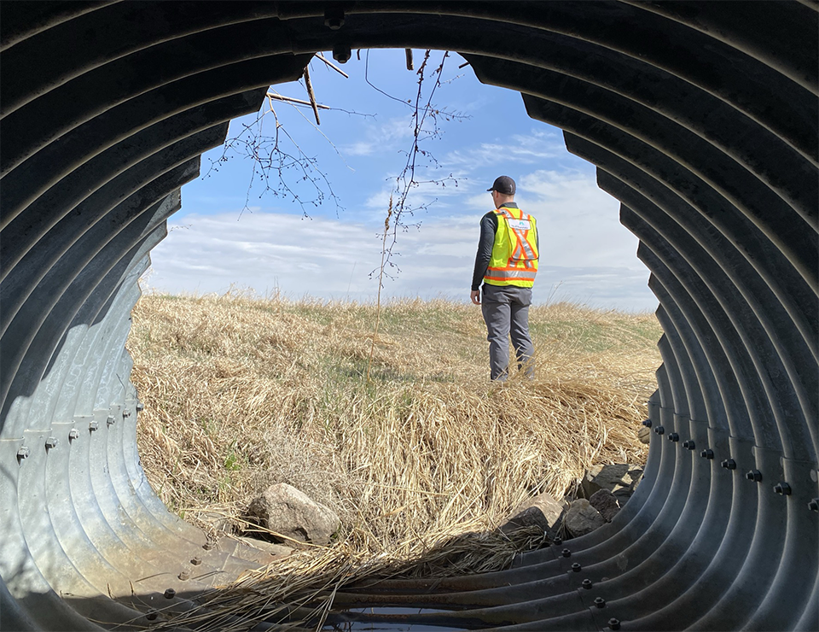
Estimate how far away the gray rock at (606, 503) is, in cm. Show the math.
Edges: (595, 492), (615, 514)
Real size ≈ 22.0 cm
Size in the image = √((615 - 595)² + (514 - 492)²) = 30 px
Focal length ≈ 720 px
Depth = focal length × real size / size in the image = 720 × 22.0 / 30 = 528.0 cm
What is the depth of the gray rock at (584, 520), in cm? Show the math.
Edges: (565, 530), (600, 513)
Real size ≈ 26.8 cm
Size in the image = √((600 - 565)² + (530 - 513)²) = 39 px
Depth = focal length × real size / size in the image = 720 × 26.8 / 39 = 494.8 cm
